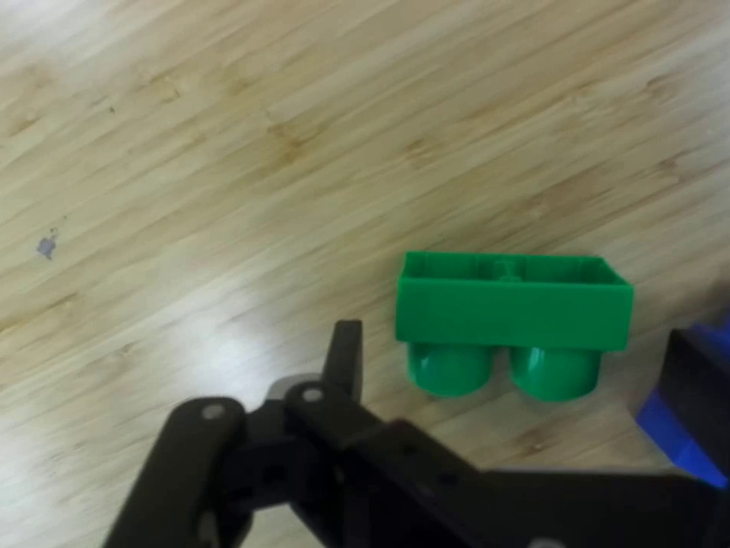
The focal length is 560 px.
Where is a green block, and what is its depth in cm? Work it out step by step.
Location: (543, 305)
Endpoints: (396, 323), (627, 330)
Apparent size = sqrt((627 - 396)^2 + (330 - 323)^2) = 231 px
Real size ≈ 5.7 cm
Depth = focal length * real size / apparent size = 560 * 5.7 / 231 = 13.8 cm
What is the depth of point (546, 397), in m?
0.150
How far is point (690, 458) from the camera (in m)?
0.153
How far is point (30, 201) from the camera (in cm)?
17.9
